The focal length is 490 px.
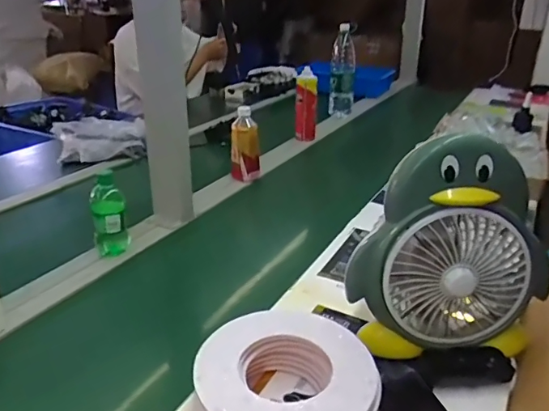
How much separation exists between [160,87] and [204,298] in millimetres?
731

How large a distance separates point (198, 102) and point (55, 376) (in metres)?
1.62

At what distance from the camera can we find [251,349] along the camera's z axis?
22.34 inches

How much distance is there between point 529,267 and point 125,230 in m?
0.68

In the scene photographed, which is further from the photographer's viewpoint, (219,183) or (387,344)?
(219,183)

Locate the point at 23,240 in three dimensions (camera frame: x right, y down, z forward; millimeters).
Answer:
(-650, 91, 1259)

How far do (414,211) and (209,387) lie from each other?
0.32 metres

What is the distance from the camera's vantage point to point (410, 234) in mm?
609

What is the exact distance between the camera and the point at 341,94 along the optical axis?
1883mm

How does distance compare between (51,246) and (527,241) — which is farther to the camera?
(51,246)

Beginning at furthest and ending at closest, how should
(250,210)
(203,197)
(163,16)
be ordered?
(250,210) > (203,197) > (163,16)

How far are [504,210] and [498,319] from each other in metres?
0.15

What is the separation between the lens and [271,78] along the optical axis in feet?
8.12

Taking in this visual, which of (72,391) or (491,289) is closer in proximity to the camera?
(491,289)

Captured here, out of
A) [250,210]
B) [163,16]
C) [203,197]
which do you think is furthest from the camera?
[250,210]

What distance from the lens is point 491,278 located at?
0.62m

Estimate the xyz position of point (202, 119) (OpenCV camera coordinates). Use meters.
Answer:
(-0.354, -0.421, 2.377)

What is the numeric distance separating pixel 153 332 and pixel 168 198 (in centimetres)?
55.0

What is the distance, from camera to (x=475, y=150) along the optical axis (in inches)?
22.79

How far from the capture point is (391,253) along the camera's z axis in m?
0.62

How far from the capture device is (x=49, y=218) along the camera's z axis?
127.6 centimetres

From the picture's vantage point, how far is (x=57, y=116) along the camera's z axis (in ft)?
6.37

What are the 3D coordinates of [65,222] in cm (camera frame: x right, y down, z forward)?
(-55.5, 4.4, 129.4)
